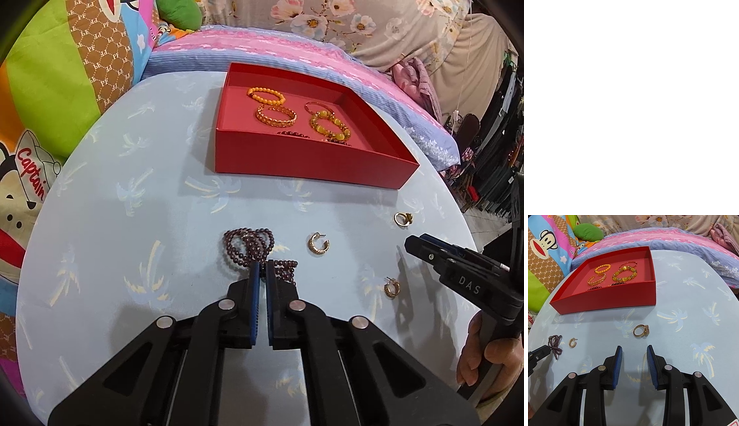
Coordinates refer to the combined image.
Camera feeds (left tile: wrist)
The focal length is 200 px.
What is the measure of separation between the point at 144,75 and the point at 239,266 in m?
0.555

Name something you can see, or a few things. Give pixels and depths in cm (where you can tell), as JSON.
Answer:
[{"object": "red tray", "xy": [307, 157], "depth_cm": 17.8}, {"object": "dark purple bead bracelet", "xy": [250, 248]}]

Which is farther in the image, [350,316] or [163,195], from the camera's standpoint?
[163,195]

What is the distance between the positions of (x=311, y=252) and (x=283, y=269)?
31 millimetres

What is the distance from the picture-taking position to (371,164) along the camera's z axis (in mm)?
189

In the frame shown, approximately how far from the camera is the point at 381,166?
0.192 metres

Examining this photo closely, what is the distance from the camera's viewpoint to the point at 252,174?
7.70 inches

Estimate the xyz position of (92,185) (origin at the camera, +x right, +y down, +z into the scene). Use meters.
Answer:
(-0.176, -0.027, 0.151)

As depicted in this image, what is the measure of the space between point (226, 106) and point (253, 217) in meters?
0.190

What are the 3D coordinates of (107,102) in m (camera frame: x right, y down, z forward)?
(-0.276, -0.197, 0.241)

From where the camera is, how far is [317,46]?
79.7cm

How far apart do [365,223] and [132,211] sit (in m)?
0.223

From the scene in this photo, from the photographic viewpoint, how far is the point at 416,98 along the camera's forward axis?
30.01 inches

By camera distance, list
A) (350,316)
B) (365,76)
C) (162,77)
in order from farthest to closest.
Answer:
1. (365,76)
2. (162,77)
3. (350,316)

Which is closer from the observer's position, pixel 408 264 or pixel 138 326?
pixel 138 326

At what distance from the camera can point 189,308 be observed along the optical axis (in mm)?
118

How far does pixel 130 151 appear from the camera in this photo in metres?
0.187

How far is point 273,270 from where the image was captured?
11.4 centimetres
